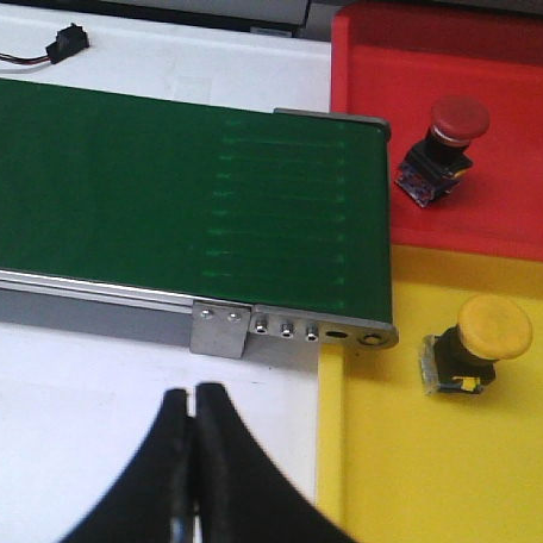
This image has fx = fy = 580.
### Relative move from jaws to the red button near (456, 124) (m)? Use a full sentence.
I can touch the red button near (456, 124) with my fingertips by moving 0.173 m right, 0.027 m up and 0.292 m forward.

### Robot: what's my move to the yellow tray near (432, 475) in my own frame, on all axes (m)? Use a full sentence.
To touch the yellow tray near (432, 475), the robot must shift its gripper 0.138 m right, 0.158 m down and 0.176 m forward.

### how far left-right is the belt near (98, 189) relative to the hand
Give it in m. Use a full sentence.
Relative to the jaws, the side-to-side position of the belt near (98, 189) is 0.058 m left.

### Relative to the hand, does the red tray near (515, 189) fall on the left or right? Use a full sentence.
To grasp the red tray near (515, 189), the jaws have to slide right.

### From the tips of the fingers, how far forward along the approach axis is the yellow button near (490, 332) (m)? Use a full sentence.
Looking down the gripper's axis, the fingertips are behind the yellow button near (490, 332) by 0.177 m.

### Along the gripper's forward direction, how far do the fingertips have left to the belt near (98, 189) (m)? Use a full sentence.
The fingertips would draw even with the belt near (98, 189) after a forward move of 0.261 m.

### Does reaching the yellow button near (490, 332) mean moving the hand left or right? Use a full sentence.
The side of the gripper that the yellow button near (490, 332) is on is the right.

